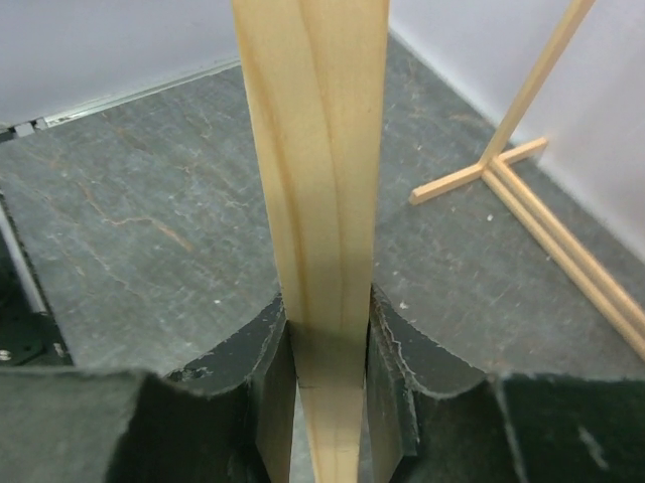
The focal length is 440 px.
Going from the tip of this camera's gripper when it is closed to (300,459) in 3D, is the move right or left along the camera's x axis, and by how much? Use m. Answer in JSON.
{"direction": "left", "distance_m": 0.025}

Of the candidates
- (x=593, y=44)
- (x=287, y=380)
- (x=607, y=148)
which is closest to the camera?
(x=287, y=380)

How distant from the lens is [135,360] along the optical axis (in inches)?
18.85

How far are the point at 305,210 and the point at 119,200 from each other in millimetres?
568

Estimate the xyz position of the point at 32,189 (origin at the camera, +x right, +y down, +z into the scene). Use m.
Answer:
(-0.381, -0.068, 0.580)

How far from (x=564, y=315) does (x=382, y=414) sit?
22.23 inches

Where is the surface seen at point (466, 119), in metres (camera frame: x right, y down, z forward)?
(0.246, -0.209, 0.735)

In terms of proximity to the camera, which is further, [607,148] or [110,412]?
[607,148]

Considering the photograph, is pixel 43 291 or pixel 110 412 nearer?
pixel 110 412

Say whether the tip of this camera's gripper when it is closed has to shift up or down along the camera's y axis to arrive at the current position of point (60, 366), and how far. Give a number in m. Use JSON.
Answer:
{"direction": "down", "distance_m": 0.116}

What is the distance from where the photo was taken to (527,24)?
2.103 feet

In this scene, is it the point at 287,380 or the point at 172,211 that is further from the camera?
the point at 172,211

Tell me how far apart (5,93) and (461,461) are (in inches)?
32.12

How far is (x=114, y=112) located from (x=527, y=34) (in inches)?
25.06

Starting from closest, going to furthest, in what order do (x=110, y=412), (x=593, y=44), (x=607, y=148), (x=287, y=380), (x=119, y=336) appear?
(x=110, y=412) → (x=287, y=380) → (x=119, y=336) → (x=593, y=44) → (x=607, y=148)

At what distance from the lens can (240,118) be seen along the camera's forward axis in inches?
26.98

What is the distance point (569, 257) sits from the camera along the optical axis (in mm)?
595

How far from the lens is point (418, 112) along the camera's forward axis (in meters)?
0.734

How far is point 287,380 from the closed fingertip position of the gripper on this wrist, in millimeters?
48

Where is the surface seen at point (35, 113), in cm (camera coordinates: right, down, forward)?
(-44.7, -20.1, 68.9)

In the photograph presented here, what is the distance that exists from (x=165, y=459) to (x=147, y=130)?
685 millimetres

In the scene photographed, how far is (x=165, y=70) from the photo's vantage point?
30.46 inches

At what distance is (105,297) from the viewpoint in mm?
513

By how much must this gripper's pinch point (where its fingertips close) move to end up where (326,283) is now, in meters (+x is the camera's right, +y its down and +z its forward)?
(-0.002, -0.008, -0.049)

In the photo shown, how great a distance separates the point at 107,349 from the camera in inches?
18.99

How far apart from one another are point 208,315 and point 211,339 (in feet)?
0.097

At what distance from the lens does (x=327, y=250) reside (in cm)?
9.2
